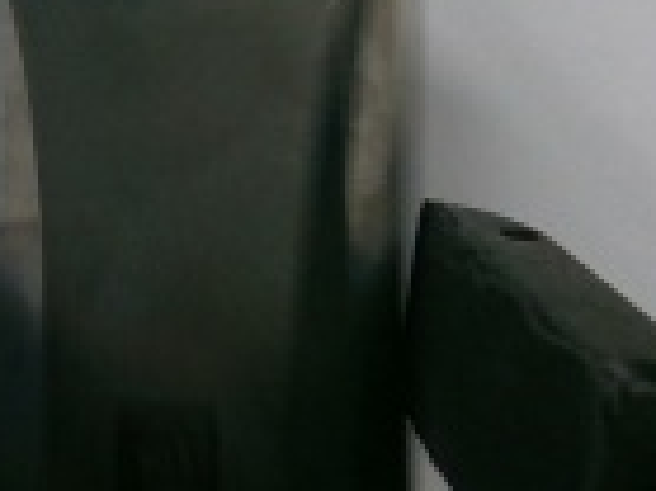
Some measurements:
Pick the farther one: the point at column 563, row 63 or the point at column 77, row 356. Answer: the point at column 563, row 63
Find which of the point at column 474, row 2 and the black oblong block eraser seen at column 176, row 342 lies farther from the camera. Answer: the point at column 474, row 2
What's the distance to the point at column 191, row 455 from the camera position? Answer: roughly 7.9 cm
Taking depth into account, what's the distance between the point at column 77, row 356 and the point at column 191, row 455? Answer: roughly 1.1 cm
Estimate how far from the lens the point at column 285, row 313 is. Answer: roughly 8.3 cm
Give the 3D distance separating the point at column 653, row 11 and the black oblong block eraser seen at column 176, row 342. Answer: roughly 10.5 cm
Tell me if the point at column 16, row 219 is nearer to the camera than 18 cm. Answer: yep
